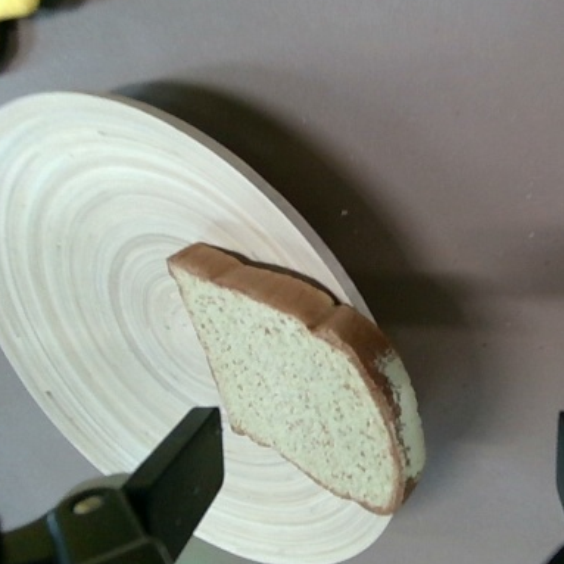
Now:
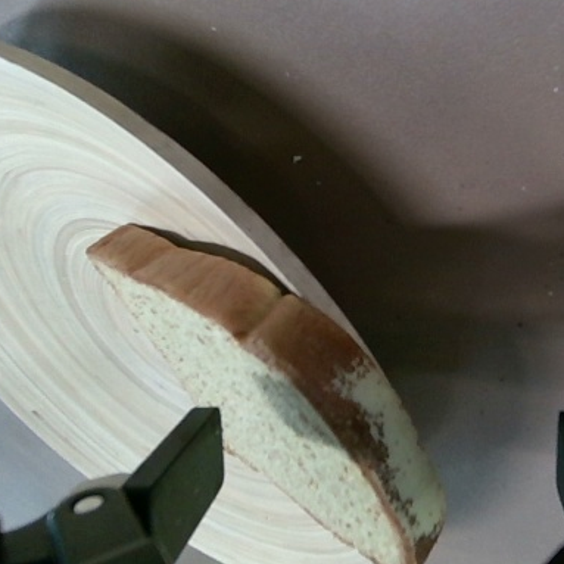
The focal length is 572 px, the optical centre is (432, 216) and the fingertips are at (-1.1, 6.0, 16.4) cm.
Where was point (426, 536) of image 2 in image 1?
[412, 478]
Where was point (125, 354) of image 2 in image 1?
[150, 347]
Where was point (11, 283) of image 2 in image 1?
[62, 277]
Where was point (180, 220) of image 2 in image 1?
[250, 244]
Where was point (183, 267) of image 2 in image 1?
[258, 279]
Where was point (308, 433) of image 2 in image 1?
[345, 397]
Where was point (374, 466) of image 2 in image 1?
[392, 419]
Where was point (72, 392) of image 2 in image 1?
[88, 377]
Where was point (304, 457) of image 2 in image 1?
[331, 419]
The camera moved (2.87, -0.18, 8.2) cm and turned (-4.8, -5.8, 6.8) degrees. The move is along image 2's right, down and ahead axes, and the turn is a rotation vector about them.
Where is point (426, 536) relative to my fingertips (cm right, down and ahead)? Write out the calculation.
Same point in image 1: (412, 478)
Lens distortion: small
Corrected for the turn = (412, 478) rotated by (4.8, 5.8, -6.8) degrees = (497, 420)
Disparity in y = 420 - 536 = -116 px
Pixels from centre = 420 - 216 = 204 px
Depth = (focal length * move down - pixels from centre * move ahead) / disparity = (572 * (-0.18) - 204 * 8.2) / (-116) = (-102.96 - 1672.8) / (-116) = -1775.76 / (-116) = 15.3 cm
Right of the camera = (x - centre x) * depth / focal length = (426 - 432) * 15.3 / 572 = -0.2 cm
Down from the camera = (y - centre y) * depth / focal length = (536 - 216) * 15.3 / 572 = 8.6 cm
From the fingertips = (right, down, depth) - fingertips = (-0.2, 8.6, 15.3) - (-1.1, 6.0, 16.4) = (0.9, 2.6, -1.1) cm
If I closed now, would that point be between the fingertips? no
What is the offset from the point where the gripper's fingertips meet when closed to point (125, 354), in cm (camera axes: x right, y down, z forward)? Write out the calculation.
Same point in image 1: (150, 347)
Lens distortion: small
Corrected for the turn = (150, 347) rotated by (4.8, 5.8, -6.8) degrees = (236, 320)
Disparity in x = 236 - 125 = 111 px
Pixels from centre = 236 - 432 = -196 px
Depth = (focal length * move right - pixels from centre * move ahead) / disparity = (572 * 2.87 - (-196) * 8.2) / 111 = (1641.64 - (-1607.2)) / 111 = 3248.84 / 111 = 29.3 cm
Right of the camera ~ -15.9 cm
Down from the camera ~ 7.2 cm
From the fingertips = (right, down, depth) - fingertips = (-15.9, 7.2, 29.3) - (-1.1, 6.0, 16.4) = (-14.8, 1.2, 12.9) cm
If I closed now, would that point be between the fingertips? no
